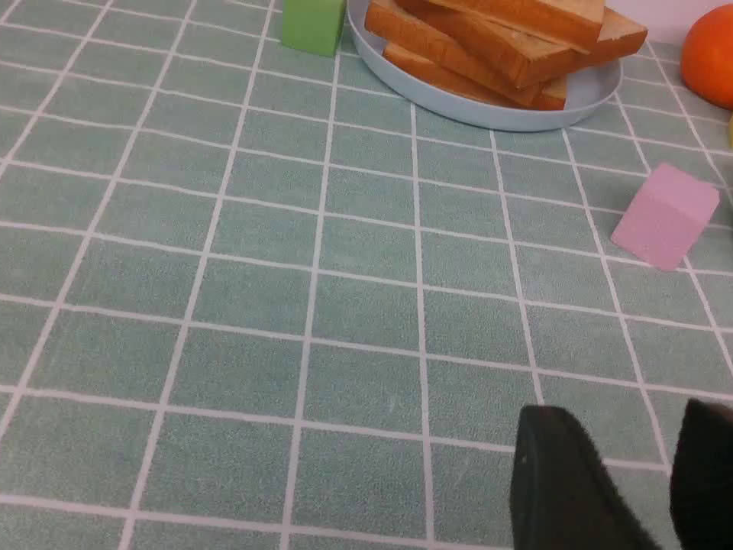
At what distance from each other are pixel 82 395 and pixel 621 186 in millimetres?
303

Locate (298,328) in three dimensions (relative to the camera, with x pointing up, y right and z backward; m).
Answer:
(-0.021, -0.027, -0.270)

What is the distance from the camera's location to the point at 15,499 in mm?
199

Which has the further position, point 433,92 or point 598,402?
point 433,92

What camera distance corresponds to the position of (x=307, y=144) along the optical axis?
362 mm

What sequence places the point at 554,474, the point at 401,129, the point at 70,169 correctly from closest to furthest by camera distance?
the point at 554,474, the point at 70,169, the point at 401,129

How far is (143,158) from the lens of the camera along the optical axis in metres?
0.327

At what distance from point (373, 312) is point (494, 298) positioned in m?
0.058

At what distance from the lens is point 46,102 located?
13.46 inches

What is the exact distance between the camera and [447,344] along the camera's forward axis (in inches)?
11.00

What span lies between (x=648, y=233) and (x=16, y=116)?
12.18 inches

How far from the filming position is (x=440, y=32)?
398mm

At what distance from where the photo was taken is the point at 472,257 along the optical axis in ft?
1.061

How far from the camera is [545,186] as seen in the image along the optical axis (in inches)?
14.85

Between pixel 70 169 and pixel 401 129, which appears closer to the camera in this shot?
pixel 70 169

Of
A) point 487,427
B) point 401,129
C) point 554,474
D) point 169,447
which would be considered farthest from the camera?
point 401,129

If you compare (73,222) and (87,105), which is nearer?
(73,222)

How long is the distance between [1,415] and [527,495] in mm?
180

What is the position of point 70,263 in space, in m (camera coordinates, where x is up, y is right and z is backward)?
(0.004, -0.116, -0.270)

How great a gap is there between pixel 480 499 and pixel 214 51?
0.303 m

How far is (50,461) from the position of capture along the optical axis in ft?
0.688

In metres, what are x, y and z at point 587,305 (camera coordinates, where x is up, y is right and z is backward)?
(-0.014, 0.100, -0.315)

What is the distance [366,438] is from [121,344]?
0.094 meters
